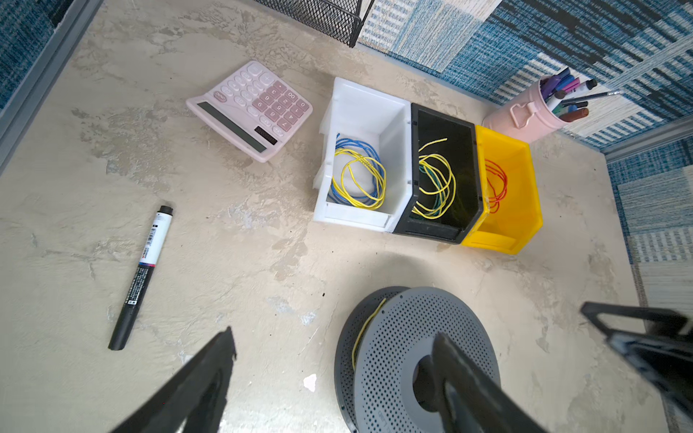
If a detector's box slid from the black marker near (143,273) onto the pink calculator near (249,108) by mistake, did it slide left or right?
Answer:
right
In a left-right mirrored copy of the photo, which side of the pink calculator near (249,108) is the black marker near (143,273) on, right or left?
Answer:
right
